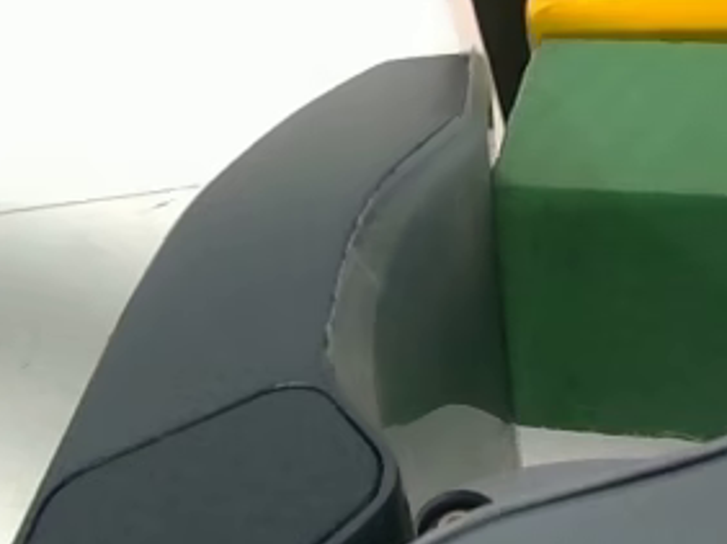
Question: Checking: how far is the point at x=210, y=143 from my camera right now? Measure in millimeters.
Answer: 280 mm

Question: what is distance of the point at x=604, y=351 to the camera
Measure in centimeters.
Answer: 12.2 cm

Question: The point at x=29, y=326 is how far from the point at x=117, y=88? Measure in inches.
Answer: 4.0 in

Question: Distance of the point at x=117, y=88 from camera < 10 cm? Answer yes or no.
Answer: No

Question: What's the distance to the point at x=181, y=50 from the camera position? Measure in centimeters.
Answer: 26.3 cm

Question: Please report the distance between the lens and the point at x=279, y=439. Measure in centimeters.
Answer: 7.5 cm

